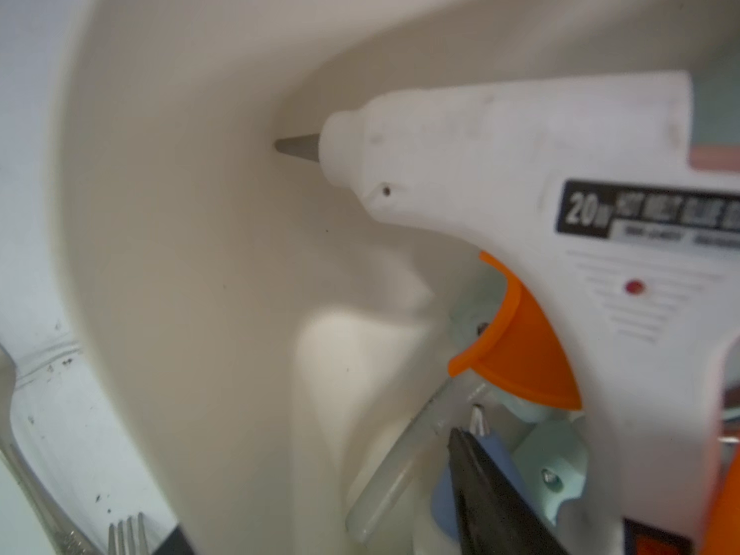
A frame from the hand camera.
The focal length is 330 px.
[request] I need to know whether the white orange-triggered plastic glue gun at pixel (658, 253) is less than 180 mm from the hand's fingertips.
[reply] yes
